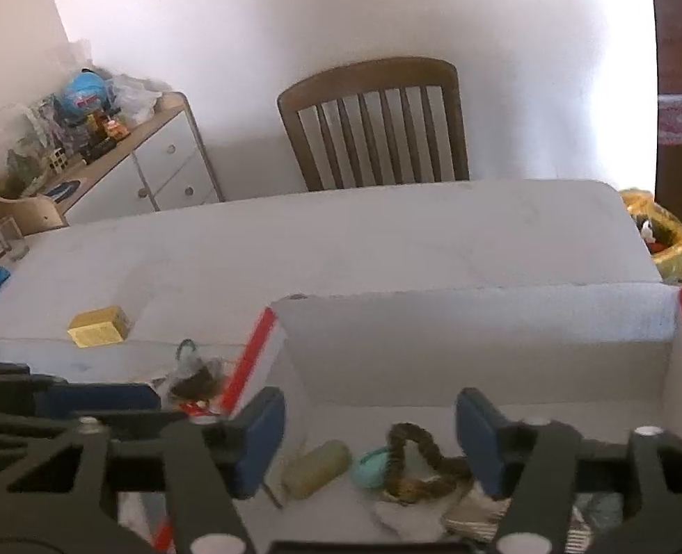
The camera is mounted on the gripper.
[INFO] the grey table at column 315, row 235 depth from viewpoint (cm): 63.6
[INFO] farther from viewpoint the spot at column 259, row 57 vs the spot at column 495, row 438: spot at column 259, row 57
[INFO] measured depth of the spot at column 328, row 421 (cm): 39.7
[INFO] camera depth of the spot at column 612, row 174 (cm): 126.4
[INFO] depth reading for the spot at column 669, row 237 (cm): 114.8
